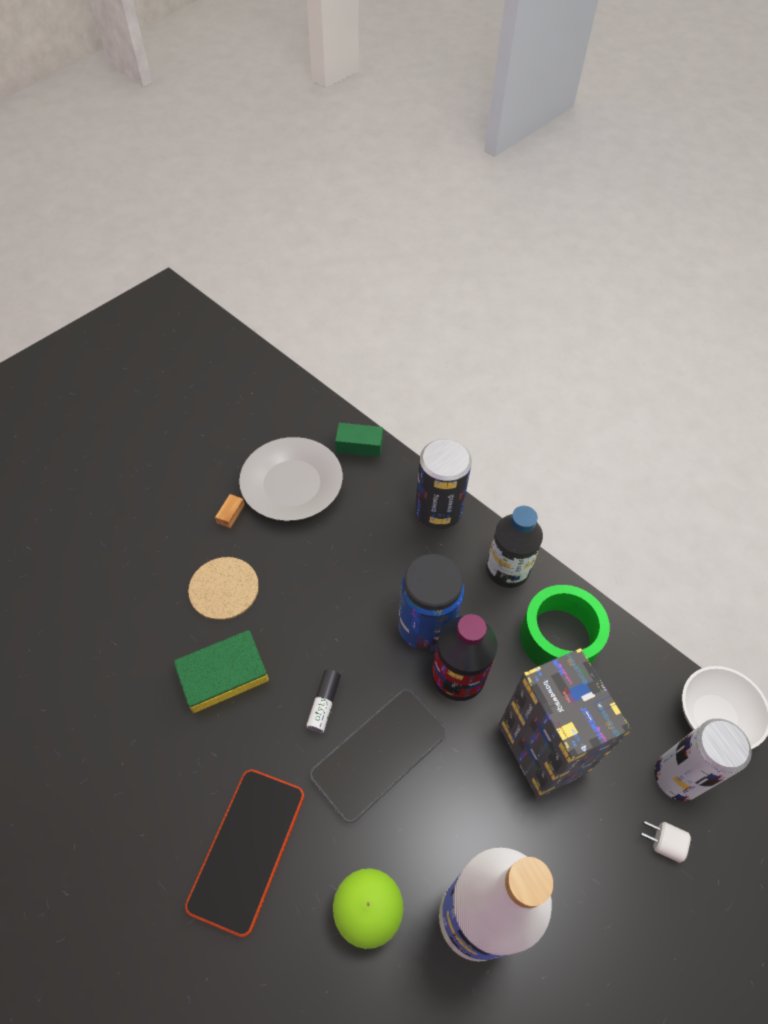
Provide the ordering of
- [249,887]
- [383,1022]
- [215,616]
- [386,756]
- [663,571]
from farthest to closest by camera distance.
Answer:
[663,571] > [215,616] > [386,756] > [249,887] > [383,1022]

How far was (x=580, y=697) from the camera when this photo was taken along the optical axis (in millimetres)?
701

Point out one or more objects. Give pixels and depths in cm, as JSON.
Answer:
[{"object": "coaster", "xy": [223, 588], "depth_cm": 94.2}]

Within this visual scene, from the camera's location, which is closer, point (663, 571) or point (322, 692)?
point (322, 692)

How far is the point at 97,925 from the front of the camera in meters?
0.736

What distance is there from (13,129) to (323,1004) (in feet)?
10.813

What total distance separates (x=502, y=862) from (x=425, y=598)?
0.296m

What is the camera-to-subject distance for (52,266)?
2453mm

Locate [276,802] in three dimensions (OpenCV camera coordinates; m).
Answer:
(-0.117, 0.317, 0.795)

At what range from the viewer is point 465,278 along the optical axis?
8.060 feet

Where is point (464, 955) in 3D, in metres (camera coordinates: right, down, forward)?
(0.078, 0.429, 0.705)

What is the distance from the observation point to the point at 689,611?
5.870 ft

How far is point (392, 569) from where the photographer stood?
0.966m

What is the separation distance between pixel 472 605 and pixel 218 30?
3.514 m

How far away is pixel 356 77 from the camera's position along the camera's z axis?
3174 mm

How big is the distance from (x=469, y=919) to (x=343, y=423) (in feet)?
2.231

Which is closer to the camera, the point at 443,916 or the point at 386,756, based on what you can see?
the point at 443,916

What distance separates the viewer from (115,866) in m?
0.765
